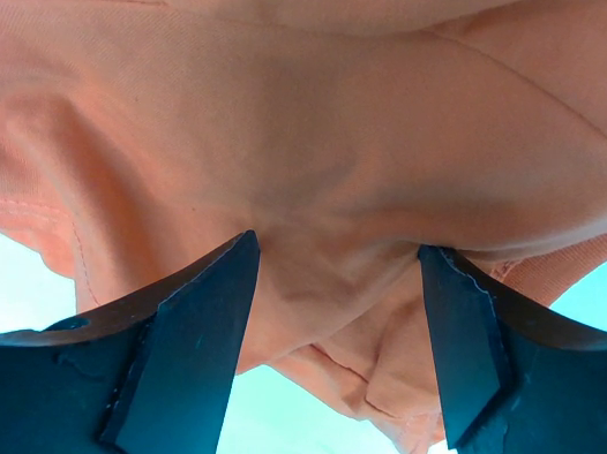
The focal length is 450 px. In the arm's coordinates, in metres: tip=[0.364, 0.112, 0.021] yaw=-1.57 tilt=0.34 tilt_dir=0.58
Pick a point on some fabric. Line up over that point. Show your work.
Fabric: pixel (364, 85)
Where the gripper would land: (339, 243)
Gap right in the picture: about 0.007 m
Gap up in the picture: about 0.054 m
Picture right, in the arm's axes = (cos(yaw), sin(yaw)) = (cos(-1.57), sin(-1.57)) = (0.001, -1.000)
Picture up, in the arm's axes = (-sin(yaw), cos(yaw)) = (1.000, 0.001)
Move = gap right * picture right + gap up * picture up = 0.007 * (0.001, -1.000) + 0.054 * (1.000, 0.001) = (0.054, -0.007) m
Goal = tip + move = (0.364, 0.112) + (0.054, -0.007) = (0.418, 0.105) m
Length of the move = sqrt(0.054^2 + (-0.007)^2) = 0.054 m
Lined up already (within 0.02 m)? 0.054 >= 0.02, so no
